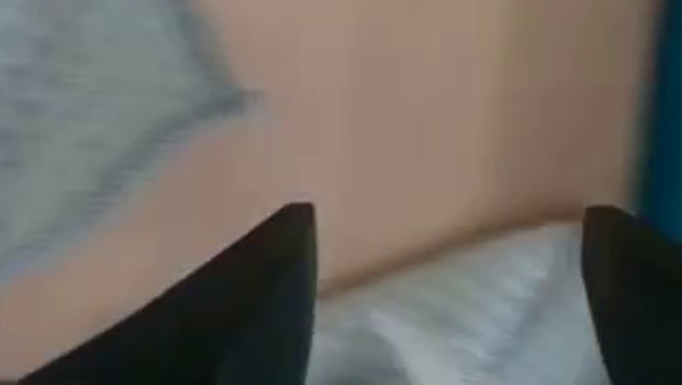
Prompt: Is the point at 590,330 in front of the point at 319,147, as seen from the camera?
a) Yes
b) No
Response: b)

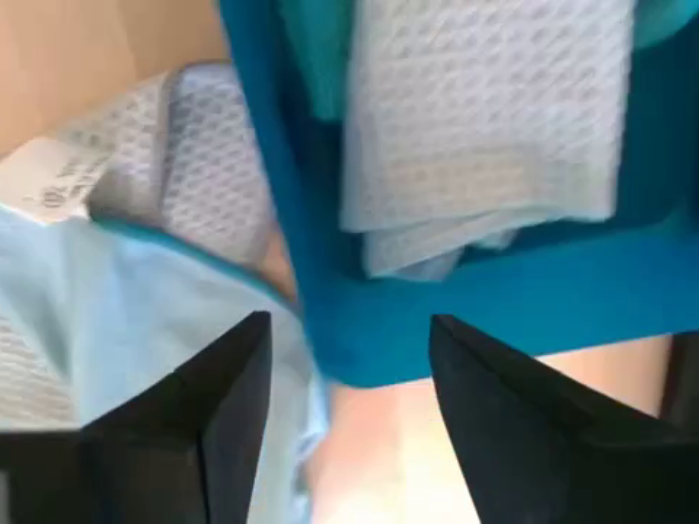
Prompt: Is the point at 275,326 in front of the point at 437,76, as seen from the camera?
a) No
b) Yes
Response: a)

